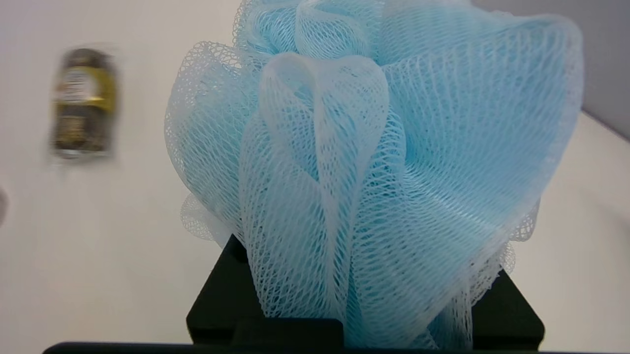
farther from lens, pixel (56, 147) or pixel (51, 310): pixel (56, 147)
depth of pixel (70, 336): 20.6 cm
measured distance pixel (51, 310) to pixel (160, 244): 7.9 cm
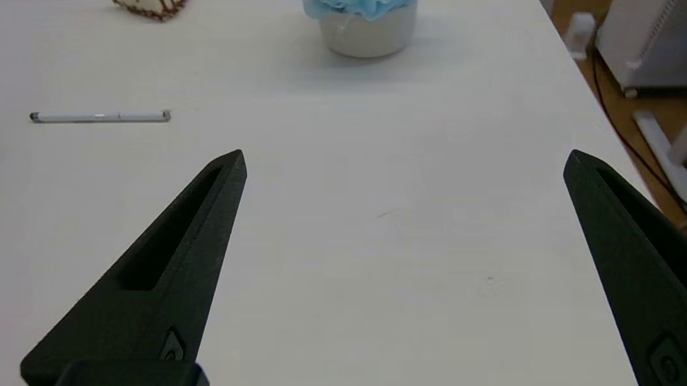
farther from lens, pixel (680, 210) or the bowl @ (368, 35): pixel (680, 210)
depth of pixel (378, 359): 24.7 cm
measured distance pixel (378, 359) to pixel (468, 333): 5.6 cm
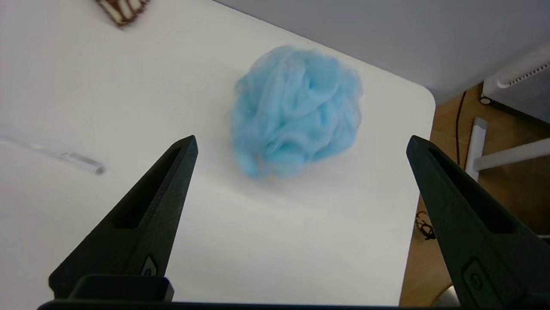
farther from lens, pixel (538, 179) or the pouf @ (297, 110): pixel (538, 179)
depth of pixel (276, 294): 34.7 cm
measured distance the pouf @ (297, 110) to pixel (163, 141): 20.1 cm
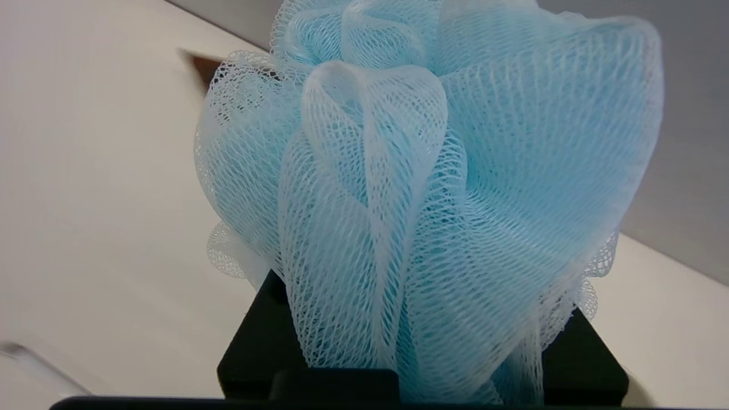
farther from lens, pixel (607, 333) or pixel (195, 89): pixel (195, 89)
depth of pixel (172, 156): 31.6 cm
measured distance pixel (138, 26) to pixel (169, 46): 4.1 cm
